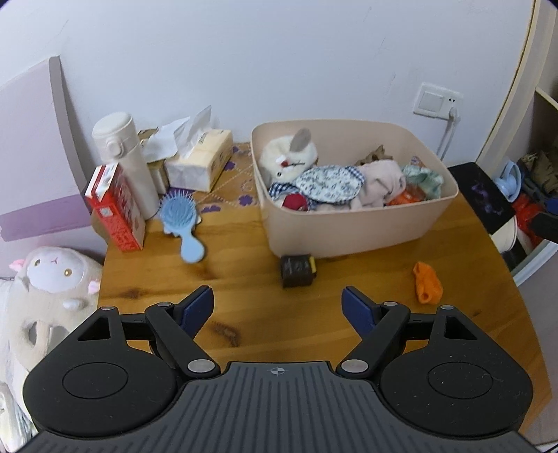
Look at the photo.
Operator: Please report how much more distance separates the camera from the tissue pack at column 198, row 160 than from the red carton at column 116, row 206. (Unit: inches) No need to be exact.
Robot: The range offset of the tissue pack at column 198, row 160 beyond the red carton at column 116, row 206 is 4 in.
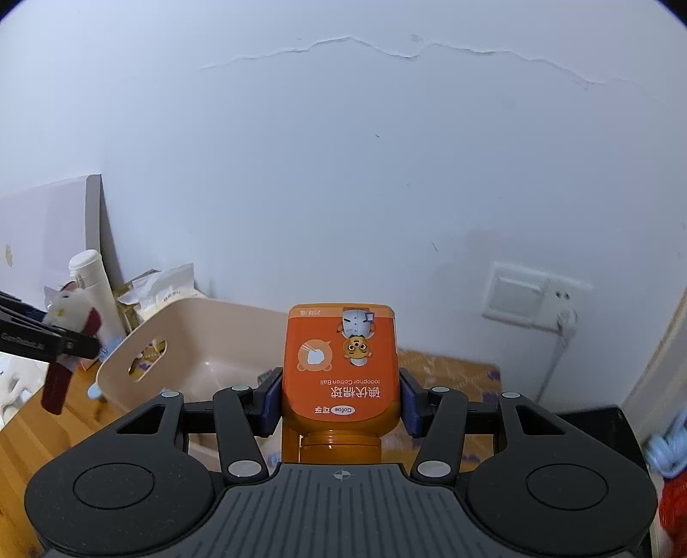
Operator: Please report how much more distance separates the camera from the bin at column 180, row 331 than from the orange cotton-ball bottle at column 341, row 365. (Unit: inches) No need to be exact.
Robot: The range offset of the bin at column 180, row 331 beyond the orange cotton-ball bottle at column 341, row 365 is 12 in.
